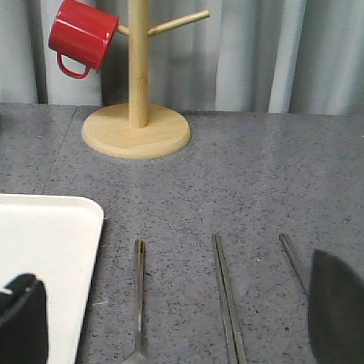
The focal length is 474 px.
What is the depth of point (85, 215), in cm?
49.1
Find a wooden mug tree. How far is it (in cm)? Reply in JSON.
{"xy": [136, 99], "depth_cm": 63.1}
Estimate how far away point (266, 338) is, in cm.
37.5
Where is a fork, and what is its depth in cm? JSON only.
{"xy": [138, 319], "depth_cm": 38.4}
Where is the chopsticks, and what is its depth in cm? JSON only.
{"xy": [231, 325], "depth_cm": 38.4}
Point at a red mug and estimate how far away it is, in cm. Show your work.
Position in the image: (83, 37)
Opposite edges: (51, 29), (106, 51)
Apparent size = √((106 - 51)² + (51 - 29)²) = 59 px
Physical size ≈ 6.9 cm
Depth = focal length · physical size / apparent size = 474 · 6.9 / 59 = 55.4 cm
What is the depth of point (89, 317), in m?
0.39
